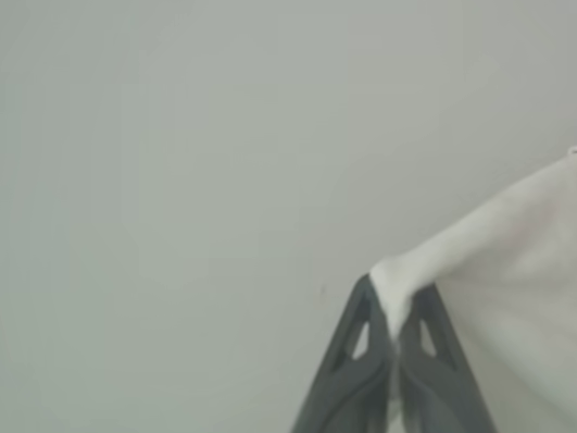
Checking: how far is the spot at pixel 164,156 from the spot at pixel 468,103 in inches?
9.2 inches
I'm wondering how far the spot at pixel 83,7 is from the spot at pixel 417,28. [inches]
8.8 inches
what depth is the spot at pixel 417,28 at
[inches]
15.6 inches
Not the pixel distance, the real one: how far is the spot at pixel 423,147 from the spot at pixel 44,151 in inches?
10.5 inches
